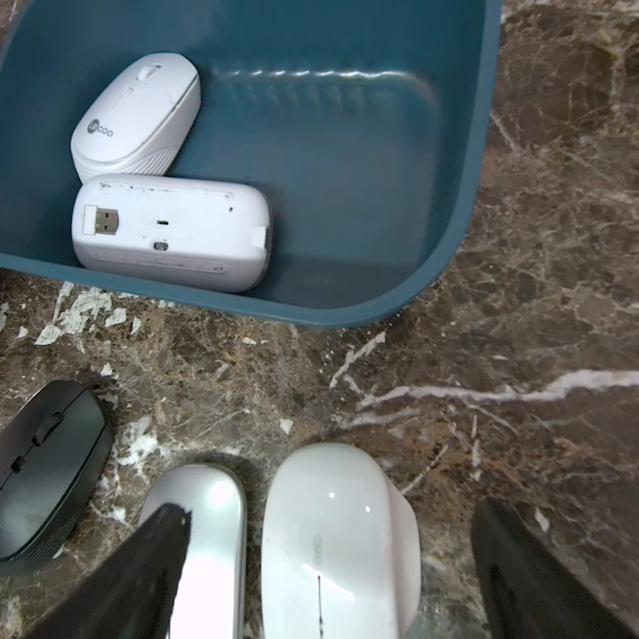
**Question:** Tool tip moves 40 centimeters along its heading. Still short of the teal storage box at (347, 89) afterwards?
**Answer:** no

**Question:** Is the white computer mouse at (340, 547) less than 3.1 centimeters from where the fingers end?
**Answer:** no

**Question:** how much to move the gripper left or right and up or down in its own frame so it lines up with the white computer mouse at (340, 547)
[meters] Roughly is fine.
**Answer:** The gripper should go 0.01 meters right and 0.05 meters down.

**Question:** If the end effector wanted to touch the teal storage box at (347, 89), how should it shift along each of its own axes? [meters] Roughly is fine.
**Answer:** Measured from the fingertips in the end effector's frame, the teal storage box at (347, 89) lies 0.01 meters right, 0.11 meters up and 0.18 meters forward.

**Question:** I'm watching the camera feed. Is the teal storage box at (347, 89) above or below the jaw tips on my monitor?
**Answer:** In the camera image, the teal storage box at (347, 89) is above the jaw tips.

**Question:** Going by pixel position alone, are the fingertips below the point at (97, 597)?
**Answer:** No.

